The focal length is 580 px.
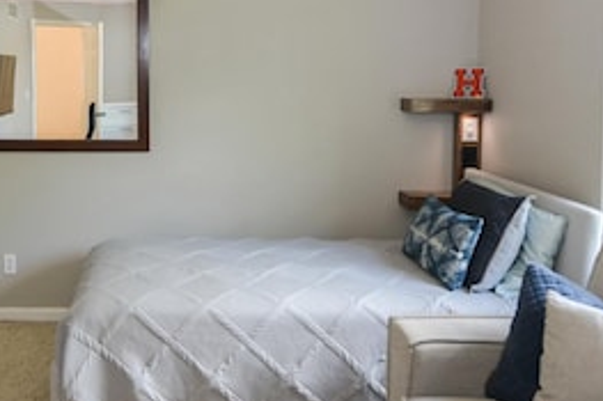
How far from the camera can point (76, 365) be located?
2227 millimetres

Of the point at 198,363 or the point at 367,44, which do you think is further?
the point at 367,44

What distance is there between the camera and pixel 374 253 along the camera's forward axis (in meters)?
3.17

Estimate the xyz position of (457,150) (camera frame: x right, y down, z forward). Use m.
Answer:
(0.81, -0.32, 3.63)

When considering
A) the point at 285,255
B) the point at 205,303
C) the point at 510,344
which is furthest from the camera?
the point at 285,255

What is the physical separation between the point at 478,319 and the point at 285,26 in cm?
190

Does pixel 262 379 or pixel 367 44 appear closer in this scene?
pixel 262 379

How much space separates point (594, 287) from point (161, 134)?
210 cm

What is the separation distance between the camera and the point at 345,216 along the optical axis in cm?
363

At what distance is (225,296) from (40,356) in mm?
1211

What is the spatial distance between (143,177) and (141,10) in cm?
98

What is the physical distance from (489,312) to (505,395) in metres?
0.65

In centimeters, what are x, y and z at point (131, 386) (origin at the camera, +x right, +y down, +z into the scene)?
(-69, 72, 229)

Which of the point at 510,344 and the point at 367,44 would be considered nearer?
the point at 510,344

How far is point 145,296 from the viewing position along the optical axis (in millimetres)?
2361

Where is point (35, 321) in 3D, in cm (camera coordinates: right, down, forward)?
(-161, 74, 332)

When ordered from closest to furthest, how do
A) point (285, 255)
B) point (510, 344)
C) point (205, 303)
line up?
1. point (510, 344)
2. point (205, 303)
3. point (285, 255)

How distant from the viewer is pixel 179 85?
10.7ft

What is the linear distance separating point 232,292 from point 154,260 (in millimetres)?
489

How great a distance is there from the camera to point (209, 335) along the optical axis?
235 centimetres

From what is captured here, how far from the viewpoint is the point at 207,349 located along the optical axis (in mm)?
2346

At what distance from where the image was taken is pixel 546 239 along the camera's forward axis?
275 cm

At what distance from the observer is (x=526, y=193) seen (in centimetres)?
299
